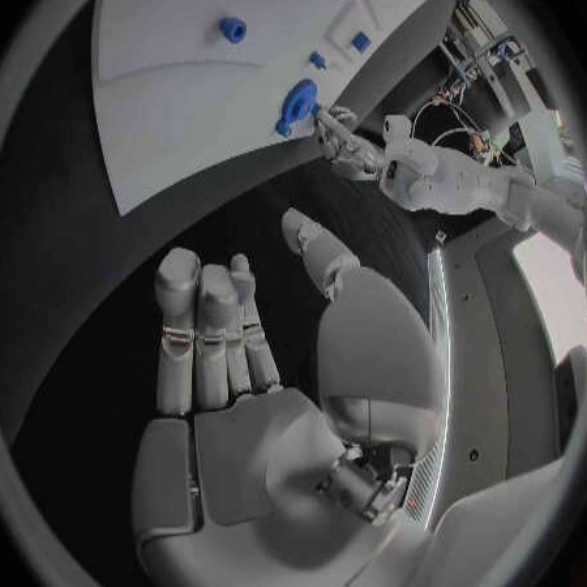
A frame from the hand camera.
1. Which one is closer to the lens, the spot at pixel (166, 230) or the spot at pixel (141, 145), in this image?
the spot at pixel (141, 145)
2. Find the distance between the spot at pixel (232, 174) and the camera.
26.2 cm
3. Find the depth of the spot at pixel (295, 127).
26.6 cm
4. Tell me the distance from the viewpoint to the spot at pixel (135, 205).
12.3 cm
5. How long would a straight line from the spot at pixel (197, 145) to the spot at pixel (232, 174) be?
12.9 cm
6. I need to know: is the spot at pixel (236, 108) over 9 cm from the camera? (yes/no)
yes
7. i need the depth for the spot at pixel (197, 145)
13.9 cm
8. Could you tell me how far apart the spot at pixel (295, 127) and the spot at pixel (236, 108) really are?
16.7 cm
